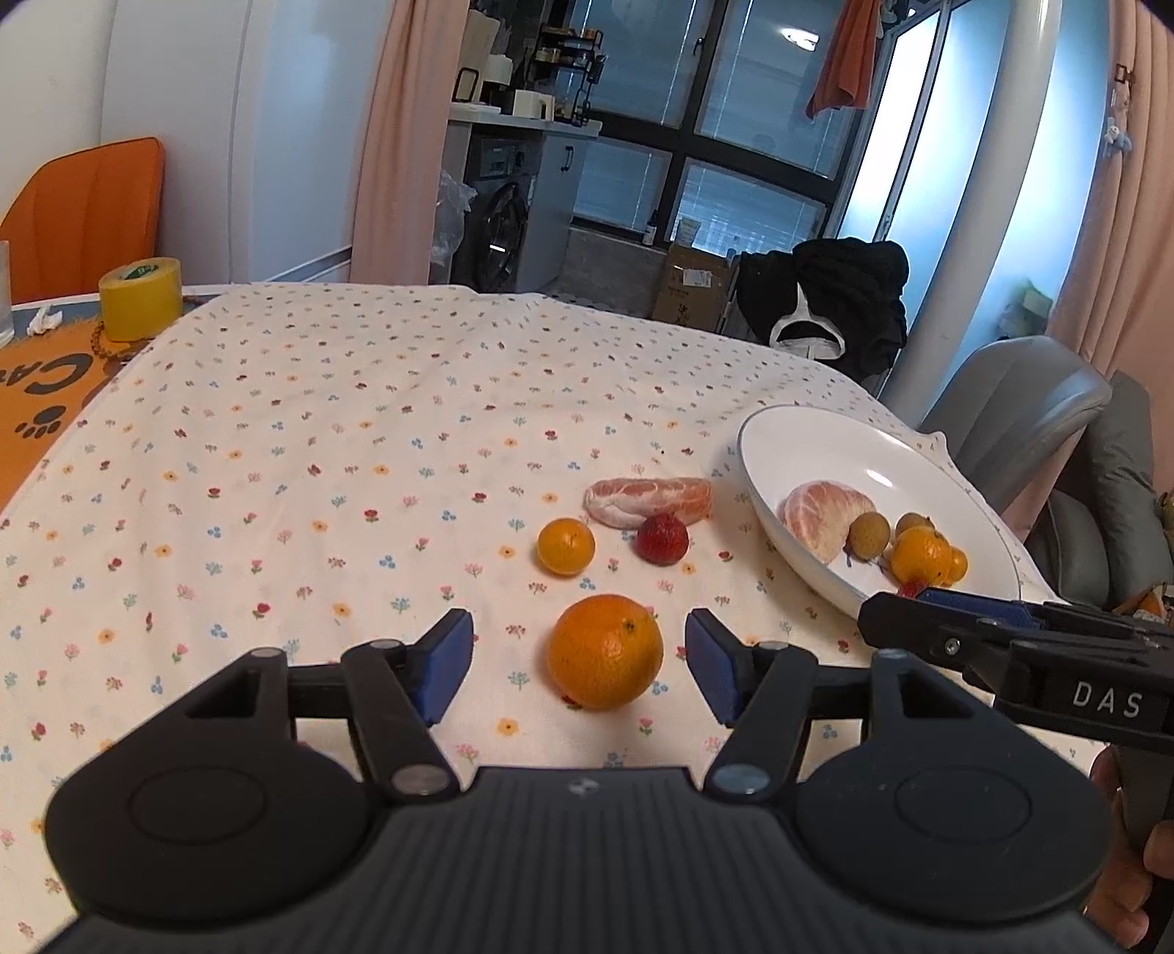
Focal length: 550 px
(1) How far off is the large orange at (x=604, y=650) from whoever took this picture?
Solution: approximately 176 millimeters
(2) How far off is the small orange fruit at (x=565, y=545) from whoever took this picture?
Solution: approximately 233 millimeters
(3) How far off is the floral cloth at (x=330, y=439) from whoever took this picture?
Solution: approximately 276 millimeters
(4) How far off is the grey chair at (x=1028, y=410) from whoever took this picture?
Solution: approximately 825 millimeters
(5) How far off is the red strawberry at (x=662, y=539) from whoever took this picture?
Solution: approximately 255 millimeters
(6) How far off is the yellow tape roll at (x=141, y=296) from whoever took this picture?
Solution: approximately 313 millimeters
